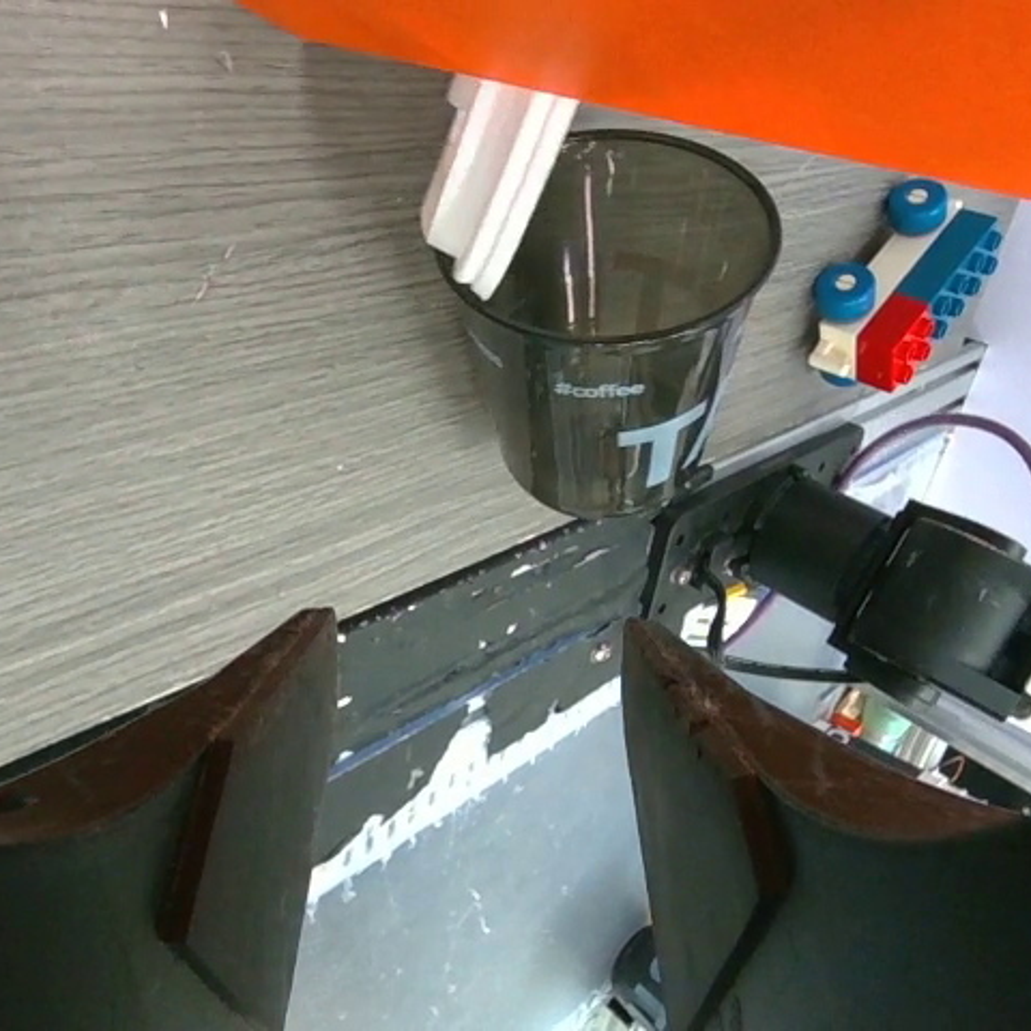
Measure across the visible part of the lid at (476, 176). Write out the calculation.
True span ~ 2.2 cm
Opposite edges: (439, 161), (538, 203)
Span in pixels = sqrt((538 - 439)**2 + (203 - 161)**2) = 108 px
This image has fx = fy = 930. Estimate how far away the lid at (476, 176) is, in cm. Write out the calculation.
Depth = focal length * true span / span in pixels = 930 * 2.2 / 108 = 18.9 cm
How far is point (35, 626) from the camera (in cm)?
22.4
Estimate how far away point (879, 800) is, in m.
0.073
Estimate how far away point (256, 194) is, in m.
0.214
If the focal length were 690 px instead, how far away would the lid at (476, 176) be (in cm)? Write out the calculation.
Depth = focal length * true span / span in pixels = 690 * 2.2 / 108 = 14.1 cm
